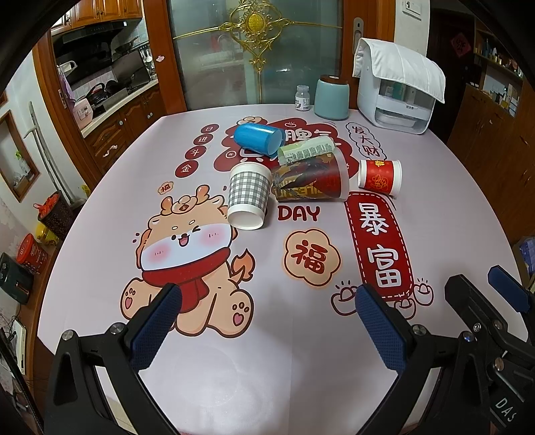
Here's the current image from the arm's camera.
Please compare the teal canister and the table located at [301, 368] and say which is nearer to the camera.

The table.

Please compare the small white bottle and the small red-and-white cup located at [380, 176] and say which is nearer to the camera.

The small red-and-white cup.

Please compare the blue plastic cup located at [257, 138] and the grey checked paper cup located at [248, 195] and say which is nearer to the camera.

The grey checked paper cup.

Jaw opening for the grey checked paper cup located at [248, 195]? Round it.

6 cm.

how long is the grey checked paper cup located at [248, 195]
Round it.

10 cm.

